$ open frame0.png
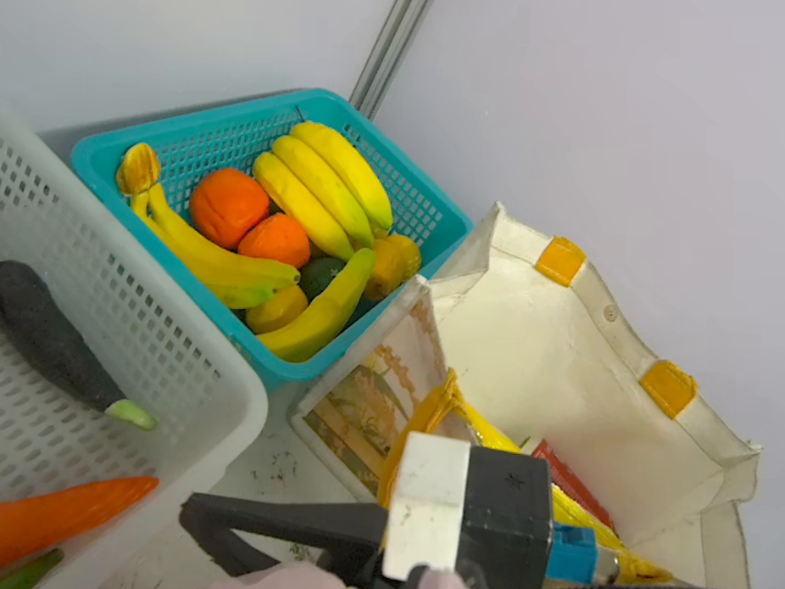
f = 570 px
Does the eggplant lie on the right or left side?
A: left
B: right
A
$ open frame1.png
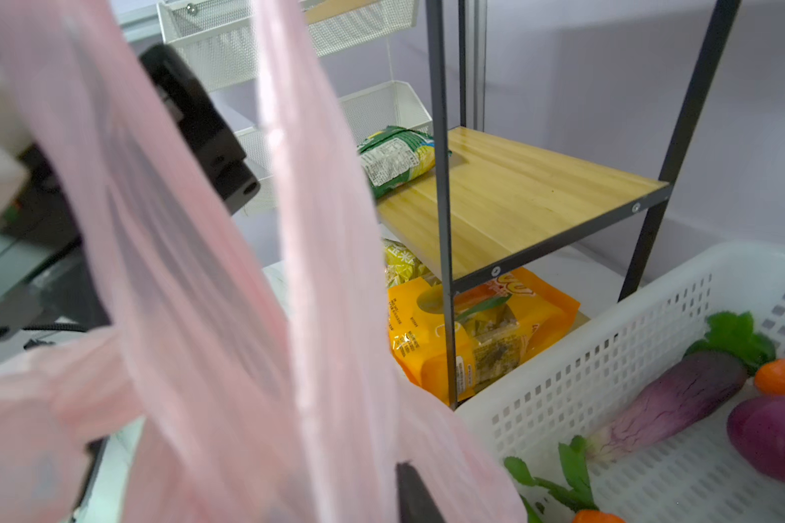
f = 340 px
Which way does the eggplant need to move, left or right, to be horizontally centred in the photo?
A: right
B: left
B
